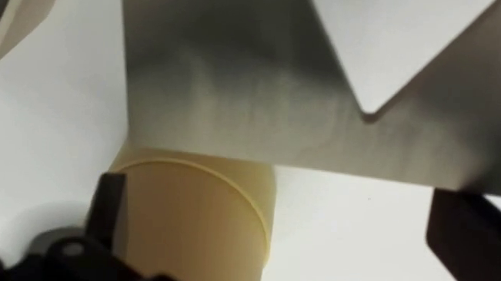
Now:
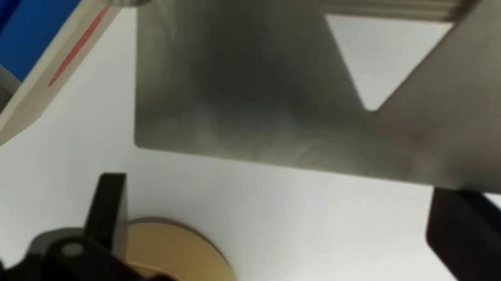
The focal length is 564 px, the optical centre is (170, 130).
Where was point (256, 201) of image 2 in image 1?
hidden
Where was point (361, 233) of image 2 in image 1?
hidden
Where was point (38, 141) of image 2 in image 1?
[50, 40]
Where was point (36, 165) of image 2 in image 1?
[52, 65]
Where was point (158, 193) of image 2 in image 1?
hidden
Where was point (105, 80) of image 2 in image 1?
out of view
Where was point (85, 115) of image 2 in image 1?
[94, 7]
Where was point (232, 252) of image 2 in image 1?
hidden
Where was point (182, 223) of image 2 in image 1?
hidden
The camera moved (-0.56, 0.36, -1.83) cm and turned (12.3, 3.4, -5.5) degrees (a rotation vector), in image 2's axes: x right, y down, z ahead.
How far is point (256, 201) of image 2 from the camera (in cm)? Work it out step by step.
Same point in image 1: hidden, so can't triangulate
Depth ≈ 30.8 cm
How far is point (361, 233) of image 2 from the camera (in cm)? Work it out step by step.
Same point in image 1: hidden, so can't triangulate
Depth ≈ 30.1 cm
